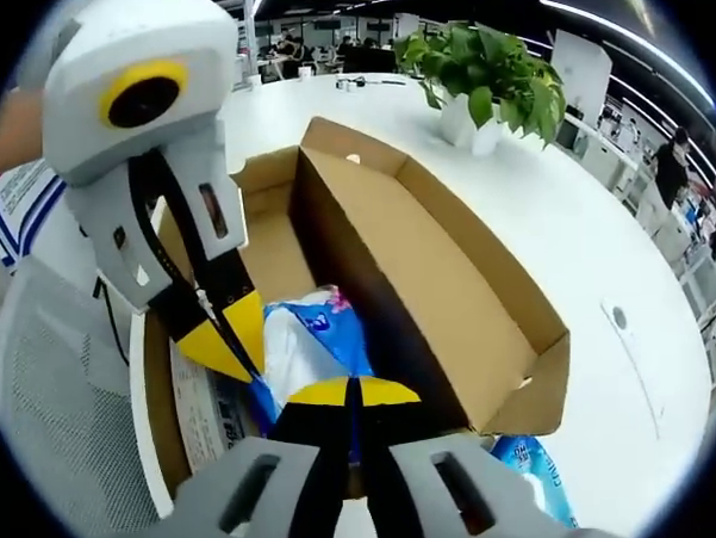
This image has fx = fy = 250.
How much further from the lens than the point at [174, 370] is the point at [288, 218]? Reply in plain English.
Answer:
18.1 centimetres more distance.
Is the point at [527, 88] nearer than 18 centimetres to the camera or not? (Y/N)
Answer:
N.
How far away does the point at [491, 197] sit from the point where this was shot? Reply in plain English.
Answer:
The point at [491, 197] sits about 35.6 centimetres away.
